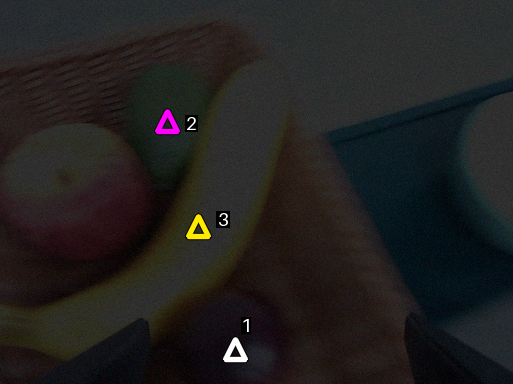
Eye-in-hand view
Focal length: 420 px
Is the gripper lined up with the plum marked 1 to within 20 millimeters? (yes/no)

No

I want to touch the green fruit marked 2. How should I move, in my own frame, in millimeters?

Left by 66 millimeters, up by 41 millimeters, forward by 148 millimeters

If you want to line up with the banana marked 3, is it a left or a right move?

Left

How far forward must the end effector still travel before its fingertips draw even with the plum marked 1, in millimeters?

Roughly 55 millimeters

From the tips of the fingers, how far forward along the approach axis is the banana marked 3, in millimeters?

Roughly 110 millimeters

